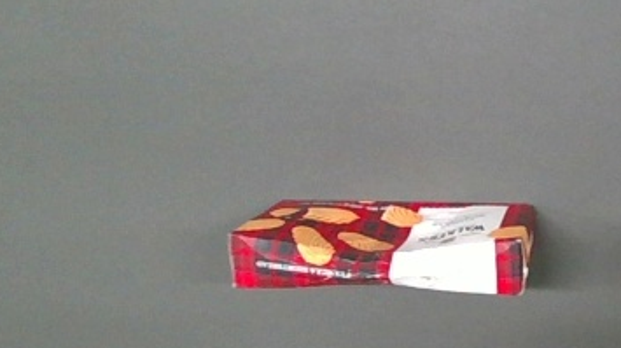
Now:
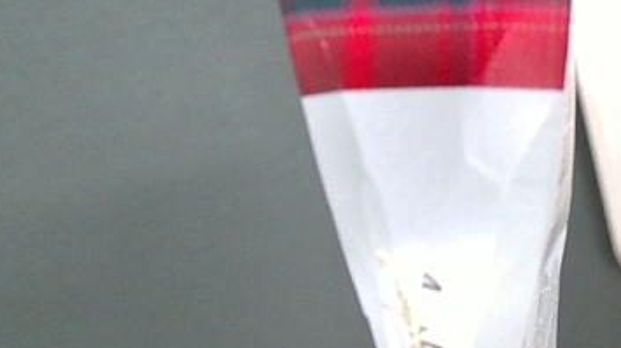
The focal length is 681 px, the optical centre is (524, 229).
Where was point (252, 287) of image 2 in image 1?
out of view
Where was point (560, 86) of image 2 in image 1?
moved
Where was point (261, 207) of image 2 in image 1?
out of view
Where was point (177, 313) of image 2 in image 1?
out of view
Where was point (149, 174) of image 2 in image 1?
out of view
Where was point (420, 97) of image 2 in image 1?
out of view
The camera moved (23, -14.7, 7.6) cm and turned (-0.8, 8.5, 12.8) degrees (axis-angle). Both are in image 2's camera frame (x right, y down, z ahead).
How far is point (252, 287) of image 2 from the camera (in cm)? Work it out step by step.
Same point in image 1: out of view, so can't triangulate
Estimated depth ≈ 47.3 cm
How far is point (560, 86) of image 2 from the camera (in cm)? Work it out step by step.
Same point in image 1: it moved, so can't triangulate
Estimated depth ≈ 10.2 cm
